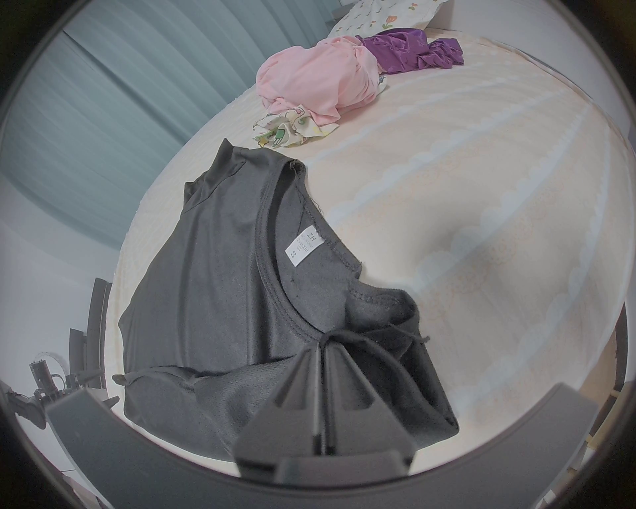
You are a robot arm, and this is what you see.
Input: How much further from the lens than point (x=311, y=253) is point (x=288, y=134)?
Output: Depth difference is 4.5 cm.
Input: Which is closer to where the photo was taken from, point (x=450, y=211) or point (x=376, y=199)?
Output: Point (x=450, y=211).
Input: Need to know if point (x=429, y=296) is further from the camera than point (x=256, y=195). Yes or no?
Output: no
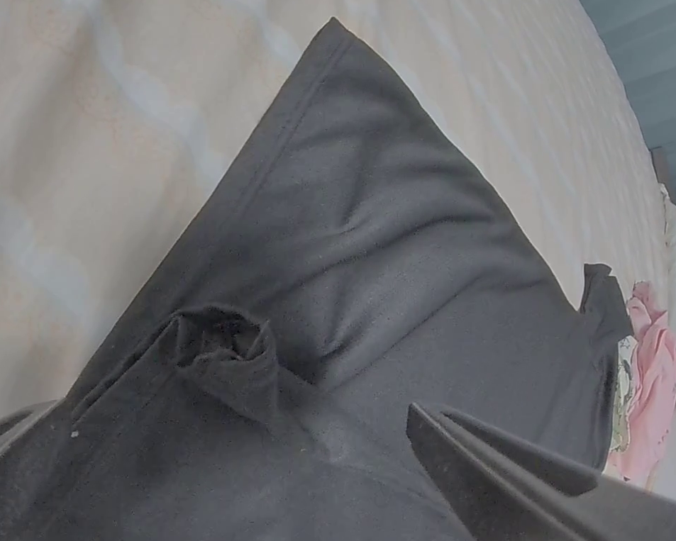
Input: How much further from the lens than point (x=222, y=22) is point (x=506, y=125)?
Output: Depth difference is 17.1 cm.
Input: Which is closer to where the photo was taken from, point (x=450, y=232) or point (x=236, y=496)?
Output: Point (x=236, y=496).
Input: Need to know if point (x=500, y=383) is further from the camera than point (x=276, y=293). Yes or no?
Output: yes
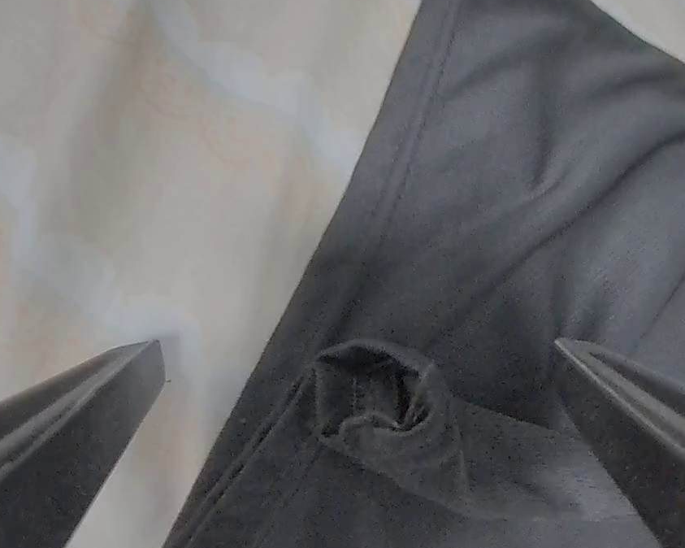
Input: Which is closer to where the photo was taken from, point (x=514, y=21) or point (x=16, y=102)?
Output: Point (x=16, y=102).
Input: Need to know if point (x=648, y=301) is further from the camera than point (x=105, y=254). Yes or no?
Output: yes
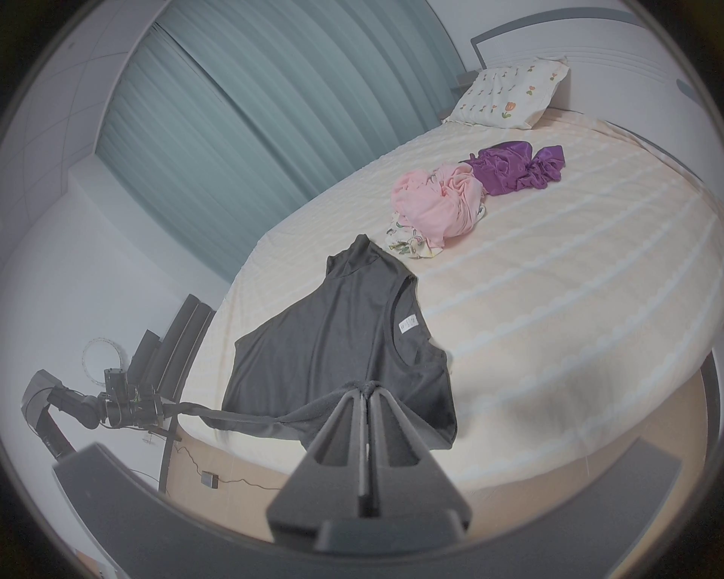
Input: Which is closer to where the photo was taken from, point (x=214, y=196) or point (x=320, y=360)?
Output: Point (x=320, y=360).
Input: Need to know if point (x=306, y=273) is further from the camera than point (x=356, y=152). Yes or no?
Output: no
